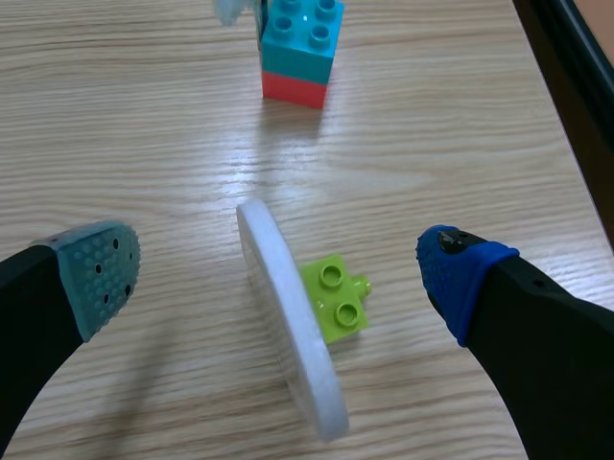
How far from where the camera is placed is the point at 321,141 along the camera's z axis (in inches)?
7.68

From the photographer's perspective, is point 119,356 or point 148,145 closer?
point 119,356

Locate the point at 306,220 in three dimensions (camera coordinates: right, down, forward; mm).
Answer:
(-3, -4, 182)

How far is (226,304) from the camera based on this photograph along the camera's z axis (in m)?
0.166

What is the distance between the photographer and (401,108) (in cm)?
20.7

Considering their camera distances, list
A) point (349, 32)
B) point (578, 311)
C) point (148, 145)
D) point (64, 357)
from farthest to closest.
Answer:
point (349, 32) → point (148, 145) → point (64, 357) → point (578, 311)

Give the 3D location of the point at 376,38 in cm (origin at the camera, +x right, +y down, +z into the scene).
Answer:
(3.8, -11.2, 21.9)

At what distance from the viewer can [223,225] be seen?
0.577 feet

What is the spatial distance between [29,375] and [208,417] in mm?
88

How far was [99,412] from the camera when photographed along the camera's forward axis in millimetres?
148

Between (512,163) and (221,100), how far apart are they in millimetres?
162

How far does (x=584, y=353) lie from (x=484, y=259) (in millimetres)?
29

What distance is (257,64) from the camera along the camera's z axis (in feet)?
0.669

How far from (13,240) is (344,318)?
149 mm

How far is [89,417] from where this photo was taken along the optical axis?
14.7 cm

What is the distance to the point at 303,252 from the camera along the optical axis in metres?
0.177

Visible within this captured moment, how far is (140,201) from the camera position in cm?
17.4

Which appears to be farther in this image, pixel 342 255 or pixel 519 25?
pixel 519 25

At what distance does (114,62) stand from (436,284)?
19.3 centimetres

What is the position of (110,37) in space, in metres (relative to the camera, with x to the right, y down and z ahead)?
(-0.108, -0.102, 0.198)

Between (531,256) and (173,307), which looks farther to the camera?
(531,256)

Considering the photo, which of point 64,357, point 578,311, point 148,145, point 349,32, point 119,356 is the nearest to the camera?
point 578,311

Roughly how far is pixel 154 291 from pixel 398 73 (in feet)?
0.570
